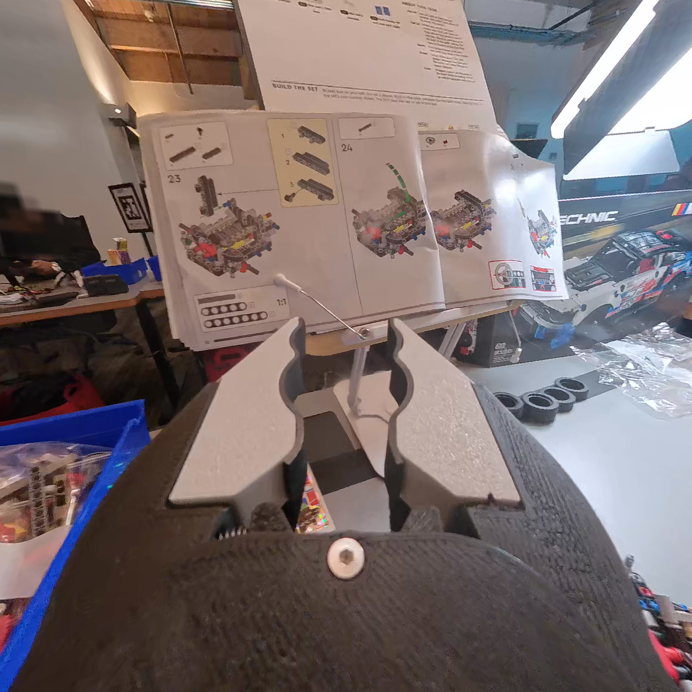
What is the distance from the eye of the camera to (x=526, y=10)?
388.1 centimetres

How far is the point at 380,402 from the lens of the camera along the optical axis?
1.480 ft

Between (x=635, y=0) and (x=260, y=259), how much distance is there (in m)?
0.51

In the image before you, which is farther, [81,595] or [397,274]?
[397,274]

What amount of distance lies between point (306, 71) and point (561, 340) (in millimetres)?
540

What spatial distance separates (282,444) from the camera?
0.07 meters

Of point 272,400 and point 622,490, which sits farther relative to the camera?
point 622,490

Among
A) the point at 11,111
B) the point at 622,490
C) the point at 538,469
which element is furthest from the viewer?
the point at 11,111

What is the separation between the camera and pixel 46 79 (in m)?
3.01

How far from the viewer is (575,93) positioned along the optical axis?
451mm

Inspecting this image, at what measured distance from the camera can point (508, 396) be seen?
1.367ft

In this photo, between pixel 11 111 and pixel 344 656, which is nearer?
pixel 344 656

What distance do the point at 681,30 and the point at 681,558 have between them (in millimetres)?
496

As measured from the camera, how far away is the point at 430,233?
31.1 centimetres

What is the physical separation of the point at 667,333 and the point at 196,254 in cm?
74.2

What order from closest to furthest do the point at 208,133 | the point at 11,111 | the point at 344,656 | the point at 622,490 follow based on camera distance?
the point at 344,656 < the point at 208,133 < the point at 622,490 < the point at 11,111

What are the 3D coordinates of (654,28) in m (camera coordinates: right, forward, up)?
(0.335, 0.333, 0.345)

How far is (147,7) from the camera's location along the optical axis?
156.10 inches

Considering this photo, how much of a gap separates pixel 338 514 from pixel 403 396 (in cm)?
24.7

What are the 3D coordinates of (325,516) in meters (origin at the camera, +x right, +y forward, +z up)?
(-0.020, 0.297, -0.166)

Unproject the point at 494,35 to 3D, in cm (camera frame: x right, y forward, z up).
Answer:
(191.9, 396.7, 400.7)

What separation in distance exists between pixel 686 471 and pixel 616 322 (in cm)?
30.8

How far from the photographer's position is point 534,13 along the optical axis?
3.93m
